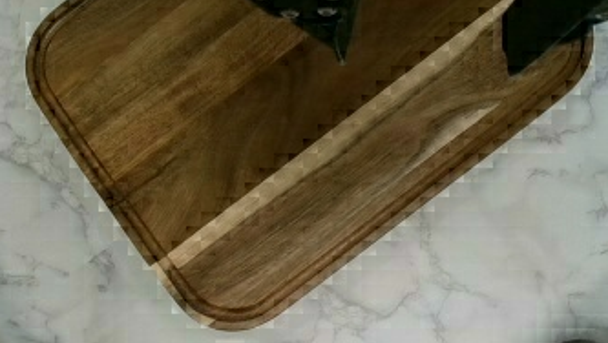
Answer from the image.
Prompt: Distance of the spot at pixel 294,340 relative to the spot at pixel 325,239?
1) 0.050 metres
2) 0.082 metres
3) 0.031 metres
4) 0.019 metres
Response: 2)

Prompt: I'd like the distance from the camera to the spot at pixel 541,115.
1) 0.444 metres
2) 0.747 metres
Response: 1)

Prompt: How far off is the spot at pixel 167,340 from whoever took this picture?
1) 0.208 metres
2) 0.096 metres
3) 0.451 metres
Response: 3)

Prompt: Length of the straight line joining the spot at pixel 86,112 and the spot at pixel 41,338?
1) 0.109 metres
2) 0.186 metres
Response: 2)

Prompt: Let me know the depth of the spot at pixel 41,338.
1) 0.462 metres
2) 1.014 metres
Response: 1)

